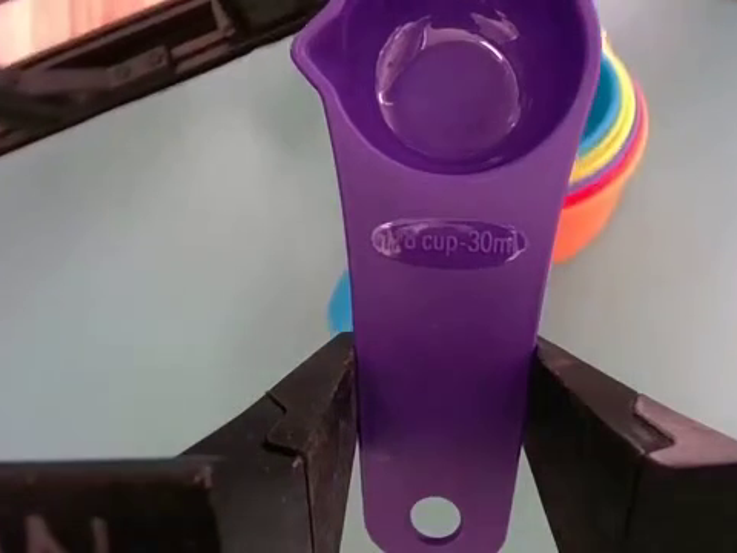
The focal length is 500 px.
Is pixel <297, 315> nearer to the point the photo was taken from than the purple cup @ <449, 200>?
Nope.
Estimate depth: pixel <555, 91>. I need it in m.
The distance between the lens and pixel <555, 91> is 0.081m.
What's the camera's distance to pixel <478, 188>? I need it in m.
The estimated depth of pixel <478, 188> from the camera is 0.080m.
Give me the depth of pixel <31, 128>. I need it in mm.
The estimated depth of pixel <31, 128> from the camera is 297mm.
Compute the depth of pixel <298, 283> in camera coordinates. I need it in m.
The estimated depth of pixel <298, 283> from the camera is 0.227m.
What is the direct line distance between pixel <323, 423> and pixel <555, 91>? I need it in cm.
The direct distance between pixel <323, 423> and pixel <555, 91> works out to 6.4cm.
